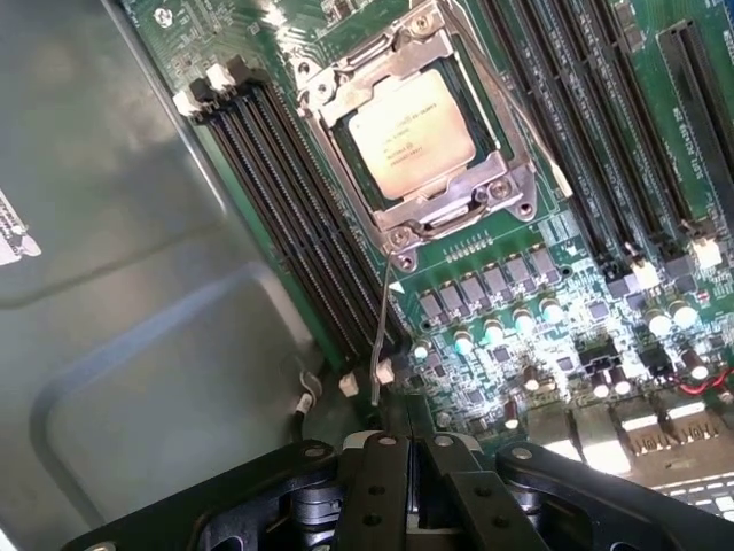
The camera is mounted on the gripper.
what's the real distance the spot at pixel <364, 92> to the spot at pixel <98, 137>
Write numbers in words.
ten centimetres
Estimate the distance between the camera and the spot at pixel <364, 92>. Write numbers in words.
eighteen centimetres
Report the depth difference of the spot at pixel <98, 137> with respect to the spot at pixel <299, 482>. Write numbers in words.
seven centimetres
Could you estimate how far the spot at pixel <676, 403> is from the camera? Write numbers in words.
eighteen centimetres
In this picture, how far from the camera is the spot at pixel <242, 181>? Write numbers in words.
twenty-one centimetres
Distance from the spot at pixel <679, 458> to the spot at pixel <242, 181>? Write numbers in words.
twenty-two centimetres
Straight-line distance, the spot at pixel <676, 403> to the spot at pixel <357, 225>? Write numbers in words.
fifteen centimetres
